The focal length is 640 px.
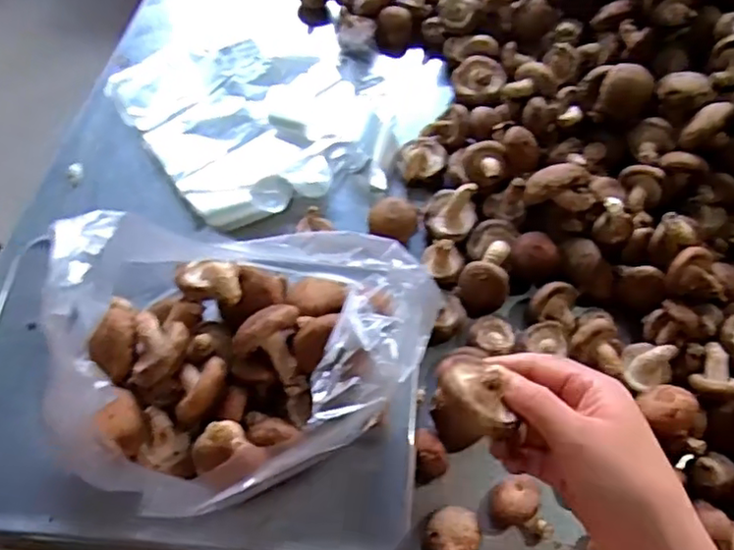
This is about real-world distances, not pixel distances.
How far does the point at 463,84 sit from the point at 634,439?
48.0 centimetres

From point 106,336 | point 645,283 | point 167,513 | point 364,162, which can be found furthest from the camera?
point 364,162

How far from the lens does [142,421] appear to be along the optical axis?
0.420m

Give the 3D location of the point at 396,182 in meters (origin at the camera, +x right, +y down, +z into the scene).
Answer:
(0.032, -0.099, 0.686)

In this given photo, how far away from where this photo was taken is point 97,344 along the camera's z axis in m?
0.436

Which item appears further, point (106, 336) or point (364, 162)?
point (364, 162)

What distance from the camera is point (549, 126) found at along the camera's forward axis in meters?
0.641

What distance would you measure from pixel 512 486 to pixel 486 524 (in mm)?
38

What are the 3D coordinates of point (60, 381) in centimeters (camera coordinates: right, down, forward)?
(-12.6, 4.4, 26.8)

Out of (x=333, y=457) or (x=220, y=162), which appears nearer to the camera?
(x=333, y=457)

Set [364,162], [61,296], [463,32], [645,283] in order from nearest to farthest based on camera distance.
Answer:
[61,296] < [645,283] < [364,162] < [463,32]

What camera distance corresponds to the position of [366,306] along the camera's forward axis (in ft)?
1.407

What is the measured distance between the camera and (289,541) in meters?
0.446

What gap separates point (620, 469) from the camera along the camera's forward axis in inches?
12.34

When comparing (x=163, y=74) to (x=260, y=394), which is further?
(x=163, y=74)

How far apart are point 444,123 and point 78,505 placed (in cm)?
47.7

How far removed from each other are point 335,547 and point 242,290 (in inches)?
7.49

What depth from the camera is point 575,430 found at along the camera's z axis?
326 mm

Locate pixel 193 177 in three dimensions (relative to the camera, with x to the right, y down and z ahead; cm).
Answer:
(-17.8, -10.0, 66.3)

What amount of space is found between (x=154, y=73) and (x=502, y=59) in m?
0.385

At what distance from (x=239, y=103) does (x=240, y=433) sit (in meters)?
0.405

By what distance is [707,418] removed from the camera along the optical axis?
538 mm

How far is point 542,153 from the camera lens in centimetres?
64.3
